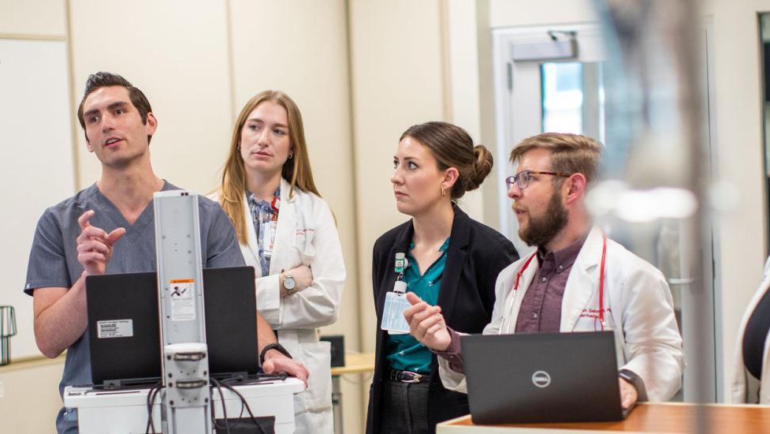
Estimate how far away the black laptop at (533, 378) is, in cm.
191.1
